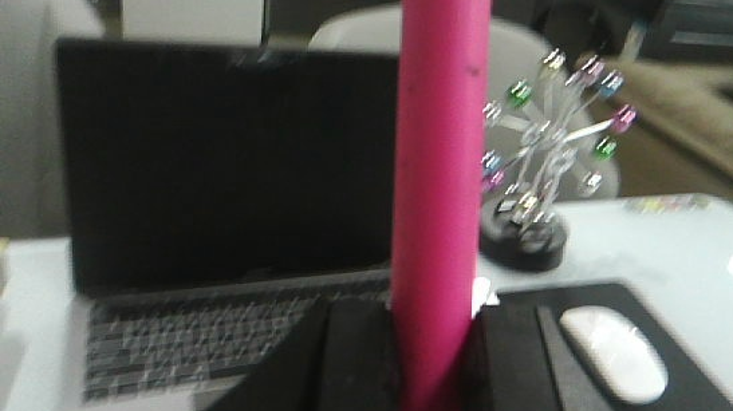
**Question:** The white mouse length, in centimeters?
**Answer:** 11.0 cm

**Question:** Find the depth of the white mouse. Measure in centimeters.
**Answer:** 58.6 cm

